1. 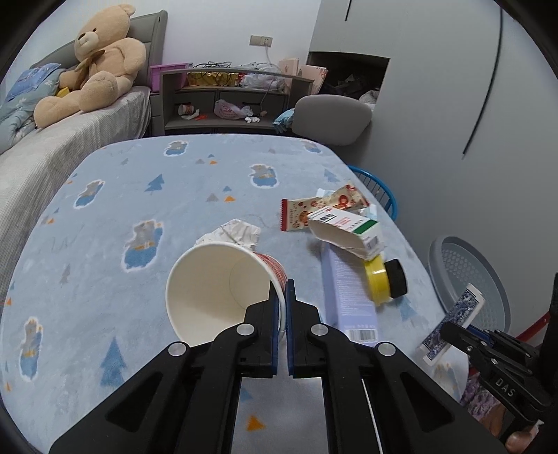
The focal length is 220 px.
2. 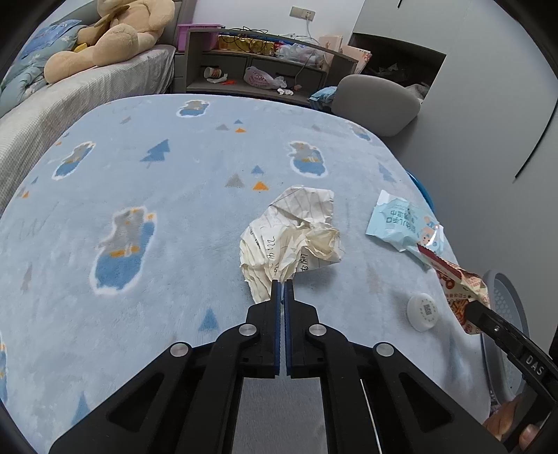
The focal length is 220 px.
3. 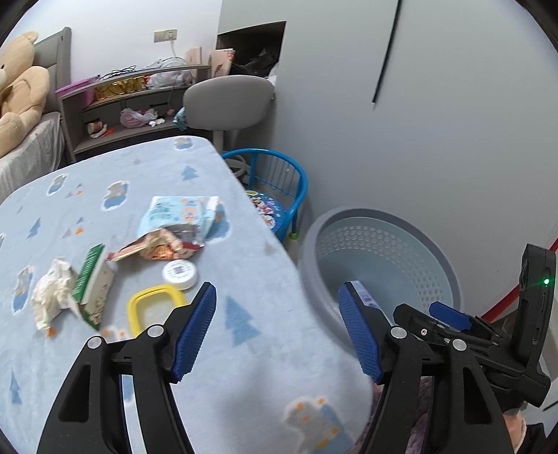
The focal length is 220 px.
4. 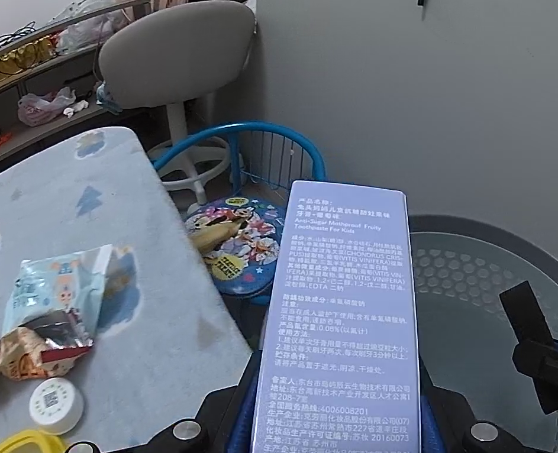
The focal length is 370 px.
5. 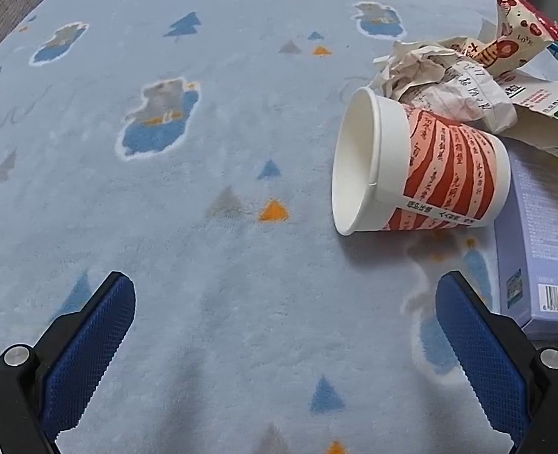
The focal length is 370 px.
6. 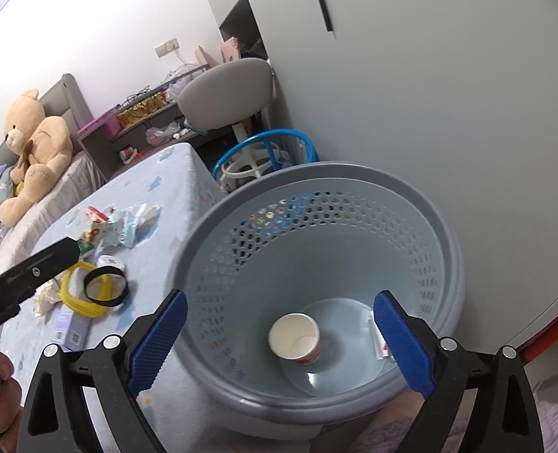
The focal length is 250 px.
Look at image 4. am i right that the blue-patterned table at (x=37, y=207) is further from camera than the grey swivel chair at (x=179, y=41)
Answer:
Nope
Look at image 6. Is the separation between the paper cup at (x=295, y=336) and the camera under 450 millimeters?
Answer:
Yep
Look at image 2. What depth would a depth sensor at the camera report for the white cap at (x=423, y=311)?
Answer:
163 millimeters
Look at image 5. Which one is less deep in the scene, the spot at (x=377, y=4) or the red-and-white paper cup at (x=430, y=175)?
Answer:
The red-and-white paper cup at (x=430, y=175)
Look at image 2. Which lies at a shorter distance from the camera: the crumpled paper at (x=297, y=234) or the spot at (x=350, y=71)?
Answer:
The crumpled paper at (x=297, y=234)
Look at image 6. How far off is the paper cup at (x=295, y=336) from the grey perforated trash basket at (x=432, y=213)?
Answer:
259 millimeters
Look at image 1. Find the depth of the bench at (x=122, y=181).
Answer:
310 millimeters
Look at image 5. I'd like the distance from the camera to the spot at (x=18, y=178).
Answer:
215 millimeters
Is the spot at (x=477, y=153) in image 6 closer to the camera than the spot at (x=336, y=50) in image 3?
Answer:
Yep
